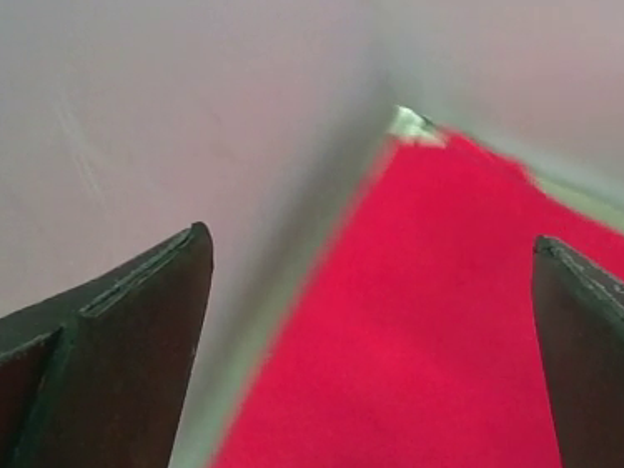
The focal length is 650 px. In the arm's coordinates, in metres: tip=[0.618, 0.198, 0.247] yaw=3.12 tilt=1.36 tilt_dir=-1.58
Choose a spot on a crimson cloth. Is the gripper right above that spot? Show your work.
Crimson cloth: pixel (390, 440)
Where the gripper would land: (416, 389)
Offset right in the image ≈ -0.012 m
Offset up in the image ≈ -0.024 m
Image right, in the arm's axes = (cos(yaw), sin(yaw)) = (cos(3.12), sin(3.12)) = (-1.000, 0.022)
Image up, in the arm's axes = (-sin(yaw), cos(yaw)) = (-0.022, -1.000)
Move = offset right * image right + offset up * image up = -0.012 * (-1.000, 0.022) + (-0.024) * (-0.022, -1.000) = (0.013, 0.024) m
Target = tip + move = (0.618, 0.198) + (0.013, 0.024) = (0.631, 0.222) m
Length of the move = sqrt(0.013^2 + 0.024^2) = 0.027 m
Lined up (within 0.02 m)? 0.027 >= 0.02, so no
